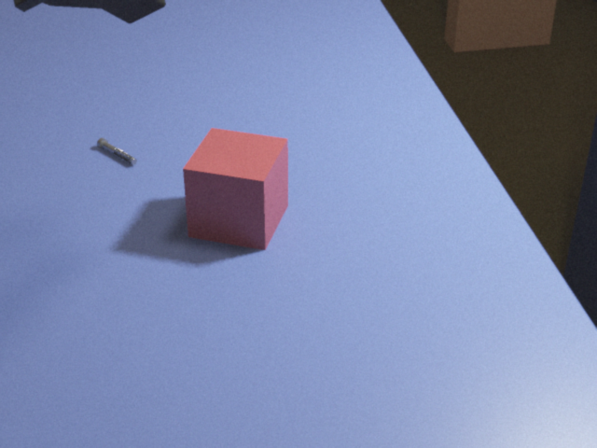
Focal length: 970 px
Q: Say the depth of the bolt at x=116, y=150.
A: ~0.552 metres
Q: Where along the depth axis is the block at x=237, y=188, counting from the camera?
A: ~0.467 metres
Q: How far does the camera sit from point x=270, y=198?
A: ~0.476 metres
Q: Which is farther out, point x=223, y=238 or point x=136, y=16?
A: Point x=223, y=238
